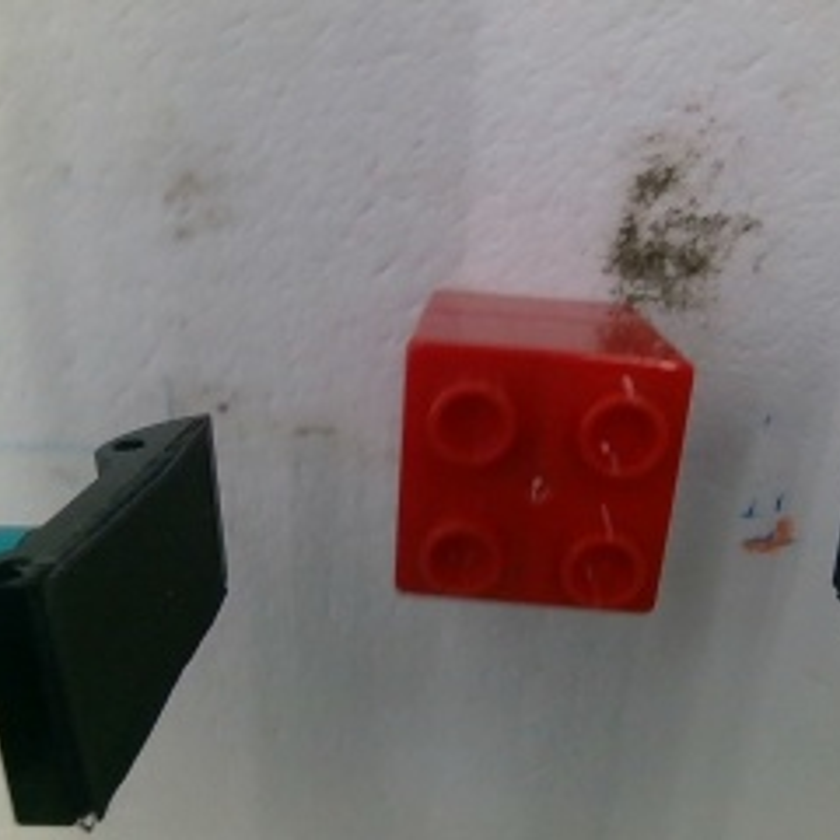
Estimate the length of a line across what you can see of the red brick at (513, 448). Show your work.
Physical span ≈ 3.2 cm
Endpoints: (403, 440), (678, 462)
Apparent span = √((678 − 403)² + (462 − 440)²) = 276 px
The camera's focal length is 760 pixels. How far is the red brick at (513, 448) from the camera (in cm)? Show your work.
Distance from the camera = focal length × physical span / apparent span = 760 × 3.2 / 276 = 8.8 cm
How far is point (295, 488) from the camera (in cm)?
12.7
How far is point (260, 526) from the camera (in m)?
0.130
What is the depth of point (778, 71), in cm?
10.6
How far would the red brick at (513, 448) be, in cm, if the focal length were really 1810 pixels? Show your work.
Distance from the camera = focal length × physical span / apparent span = 1810 × 3.2 / 276 = 21.0 cm
